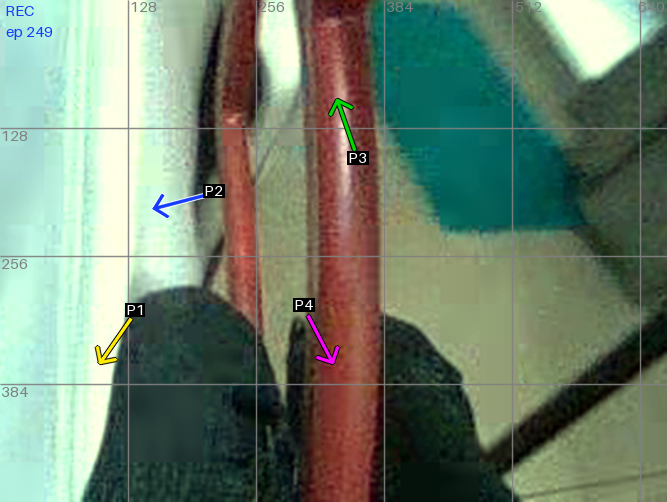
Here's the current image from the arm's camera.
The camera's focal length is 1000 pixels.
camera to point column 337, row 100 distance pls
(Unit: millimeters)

~71 millimeters.

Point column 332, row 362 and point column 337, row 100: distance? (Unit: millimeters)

~18 millimeters.

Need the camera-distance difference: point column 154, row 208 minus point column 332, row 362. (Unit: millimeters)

~47 millimeters.

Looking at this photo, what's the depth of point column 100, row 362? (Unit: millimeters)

~99 millimeters.

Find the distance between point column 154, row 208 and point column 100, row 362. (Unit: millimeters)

~22 millimeters.

